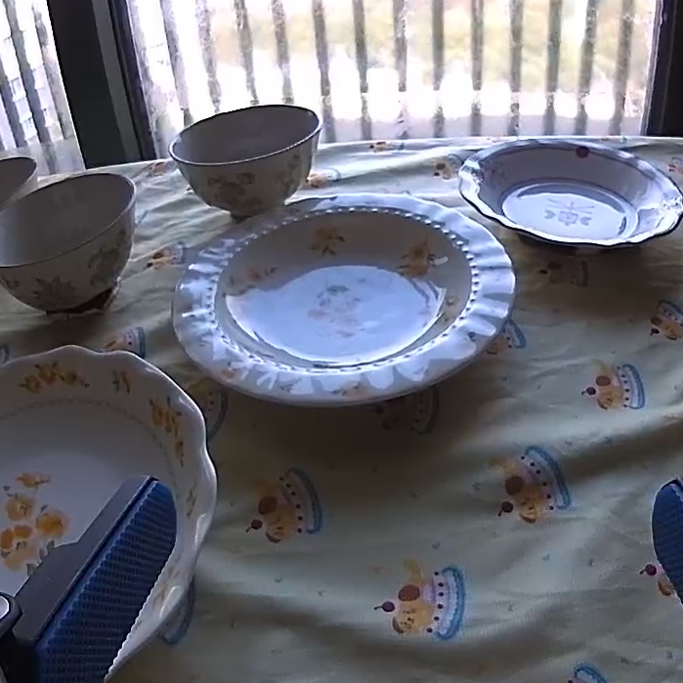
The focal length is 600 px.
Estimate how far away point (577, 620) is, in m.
0.221
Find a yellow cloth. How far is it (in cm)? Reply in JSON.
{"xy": [443, 646], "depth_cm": 21.5}
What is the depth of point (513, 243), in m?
0.442
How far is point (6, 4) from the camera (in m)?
1.757
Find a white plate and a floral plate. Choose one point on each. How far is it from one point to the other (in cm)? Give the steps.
White plate: pixel (339, 298), depth ≈ 38.9 cm
Floral plate: pixel (29, 448), depth ≈ 28.6 cm
Offset in the image plane ≈ 19.0 cm
Depth offset = 38.9 - 28.6 = 10.3 cm
Distance = √(offset in the image plane² + depth offset²) = √(19.0² + 10.3²) = 21.6 cm
